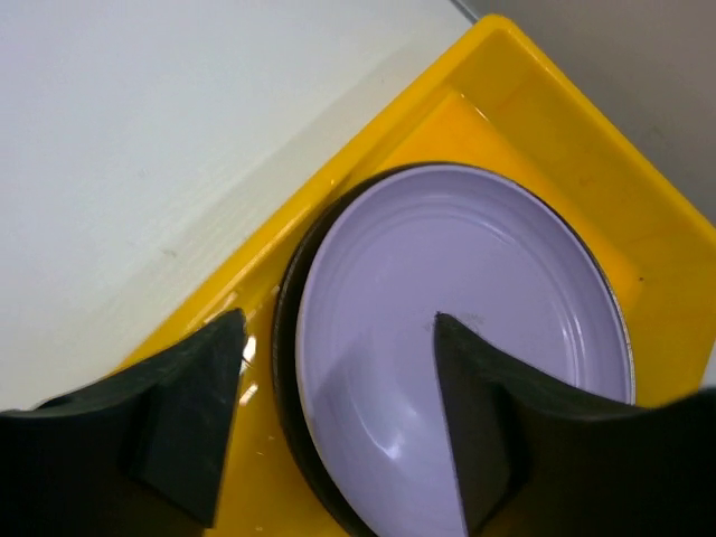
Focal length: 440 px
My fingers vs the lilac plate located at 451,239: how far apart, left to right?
right 6.0 centimetres
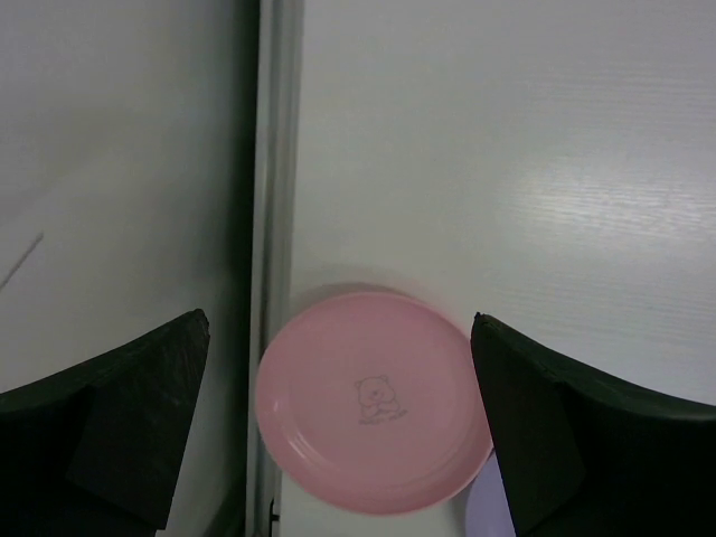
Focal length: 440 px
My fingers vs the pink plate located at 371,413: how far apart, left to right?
right 1.6 centimetres
